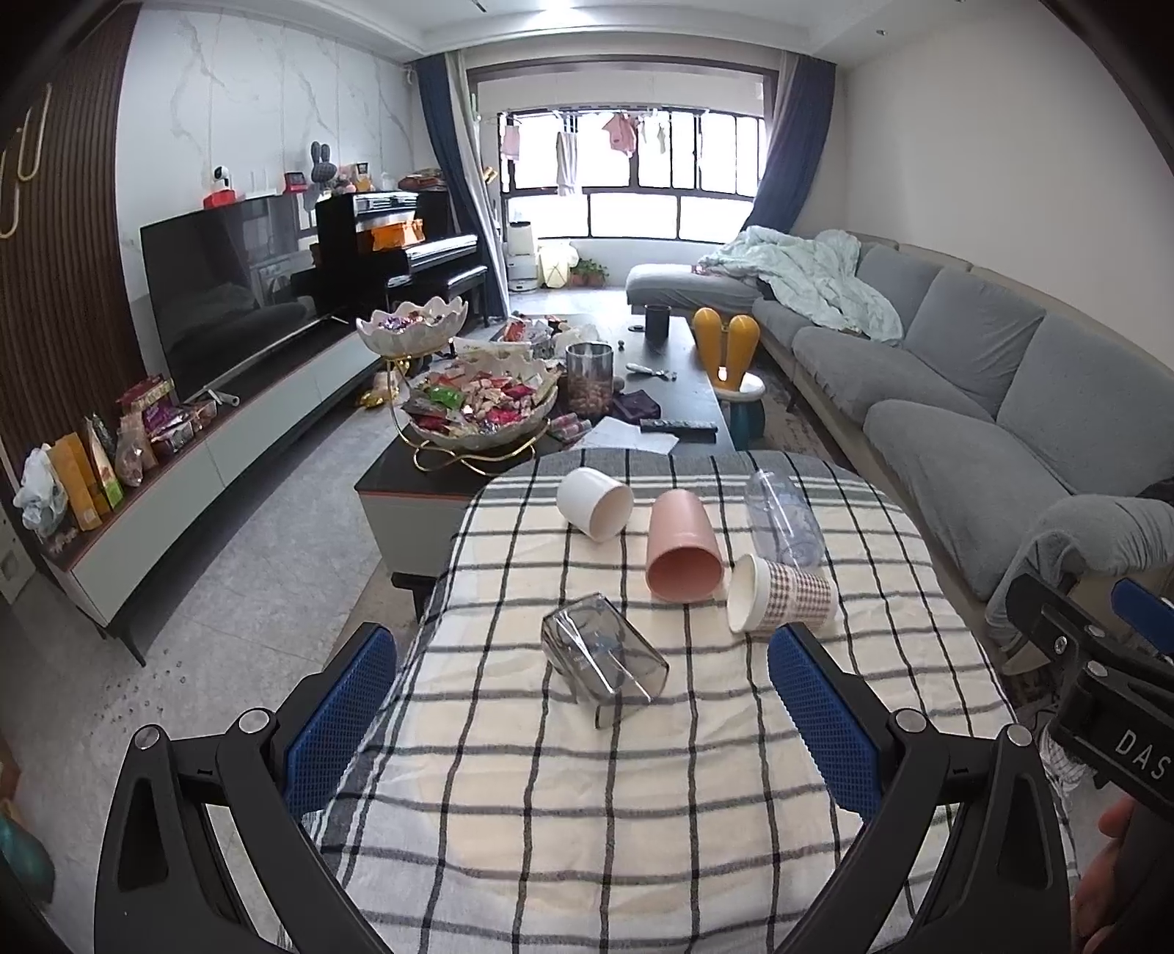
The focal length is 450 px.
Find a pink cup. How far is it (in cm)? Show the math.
Location: (683, 557)
Edges: (646, 545), (718, 547)
Span in pixels = √((718 − 646)² + (547 − 545)²) = 72 px
Actual span ≈ 6.6 cm
Depth = focal length × actual span / span in pixels = 450 × 6.6 / 72 = 41.2 cm
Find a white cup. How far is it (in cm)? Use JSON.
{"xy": [595, 503], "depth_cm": 45.9}
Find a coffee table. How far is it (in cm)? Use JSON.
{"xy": [434, 469], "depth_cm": 78.8}
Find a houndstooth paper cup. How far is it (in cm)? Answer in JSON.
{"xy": [780, 594], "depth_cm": 35.5}
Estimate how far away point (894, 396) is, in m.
1.123
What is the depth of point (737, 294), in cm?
223.1
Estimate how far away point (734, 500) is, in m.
0.553
